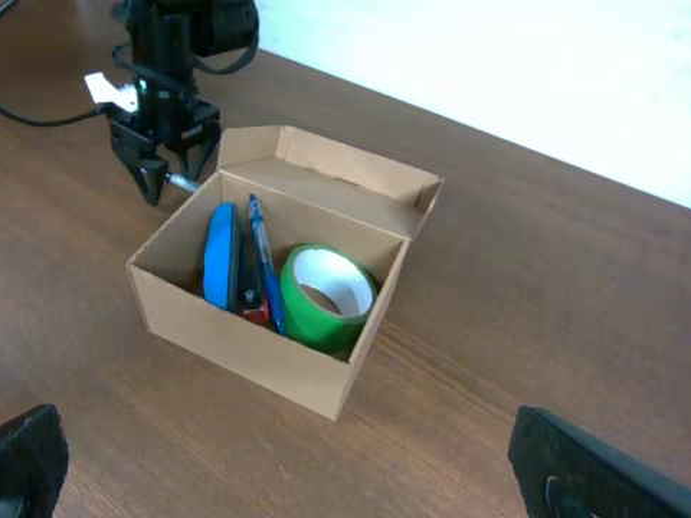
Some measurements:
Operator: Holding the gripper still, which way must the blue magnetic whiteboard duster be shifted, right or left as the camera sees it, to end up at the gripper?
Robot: Right.
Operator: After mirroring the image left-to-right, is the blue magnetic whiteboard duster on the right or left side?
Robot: Right.
